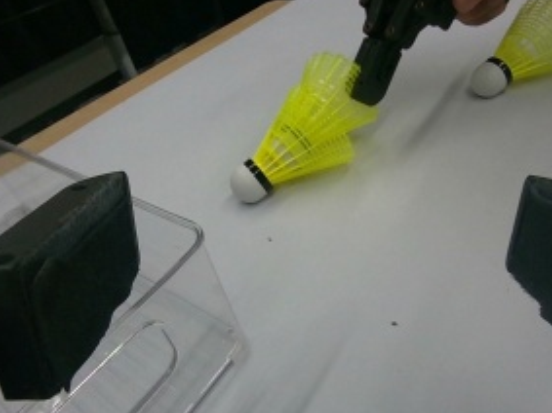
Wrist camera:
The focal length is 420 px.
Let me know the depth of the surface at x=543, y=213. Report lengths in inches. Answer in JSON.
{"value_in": 3.1}

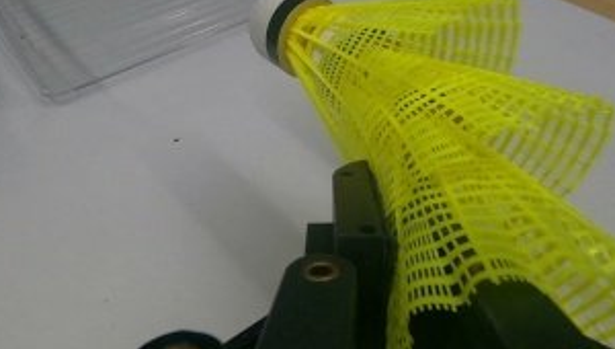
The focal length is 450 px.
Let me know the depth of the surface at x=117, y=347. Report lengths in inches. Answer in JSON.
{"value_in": 6.2}

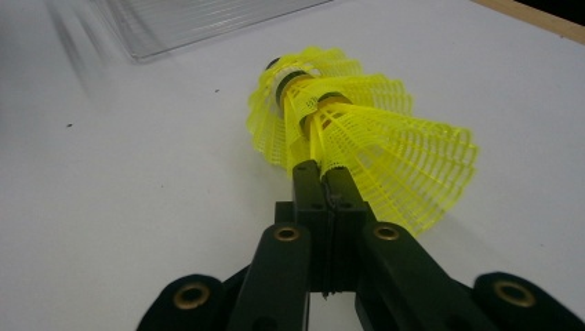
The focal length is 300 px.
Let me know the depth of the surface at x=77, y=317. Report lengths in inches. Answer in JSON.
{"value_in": 4.7}

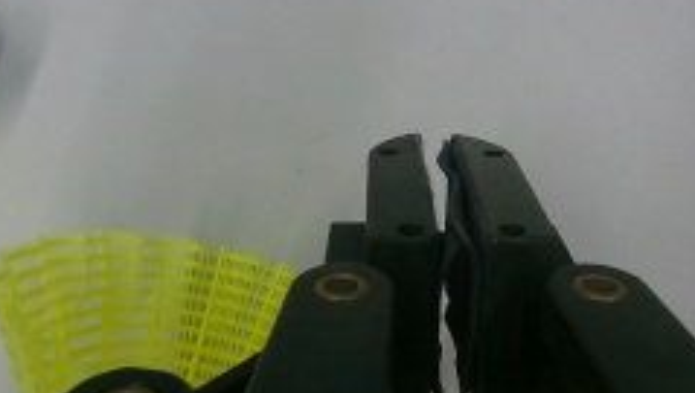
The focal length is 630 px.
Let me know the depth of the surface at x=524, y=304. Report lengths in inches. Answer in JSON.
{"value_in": 3.2}

